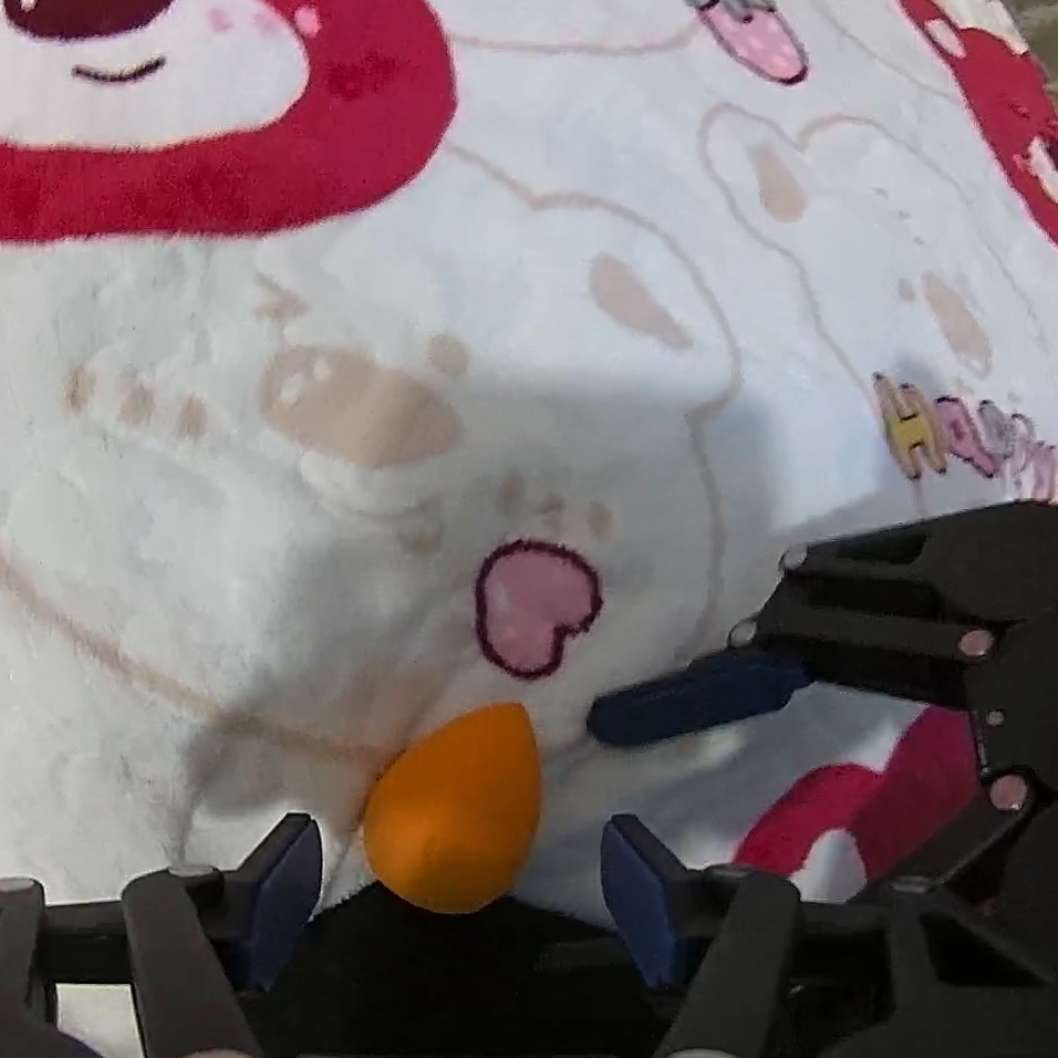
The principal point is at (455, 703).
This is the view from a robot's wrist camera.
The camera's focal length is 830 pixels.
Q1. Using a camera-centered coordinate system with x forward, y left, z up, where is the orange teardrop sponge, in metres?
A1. (0.179, 0.000, -0.037)

